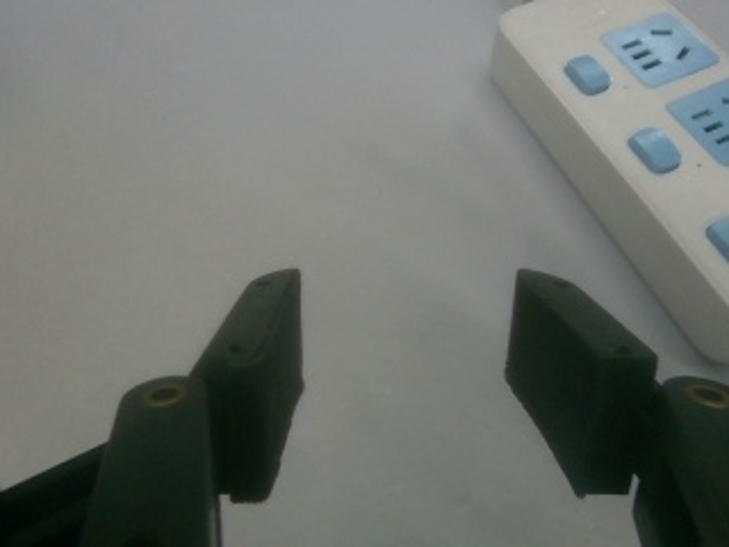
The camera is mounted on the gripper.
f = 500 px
Between the spot at pixel (488, 128) and the spot at pixel (429, 461), the one more in the foreground is the spot at pixel (429, 461).
Measured from the camera, the spot at pixel (705, 203) is 16.5 cm away.
The camera is separated from the spot at pixel (53, 242) by 21.4 cm.
The direct distance between the spot at pixel (705, 203) and the spot at pixel (488, 128) works out to 9.3 cm.
From the viewpoint of this photo, the spot at pixel (39, 101) is 25.2 cm away.
The spot at pixel (545, 229) lies at roughly 19.9 cm from the camera.
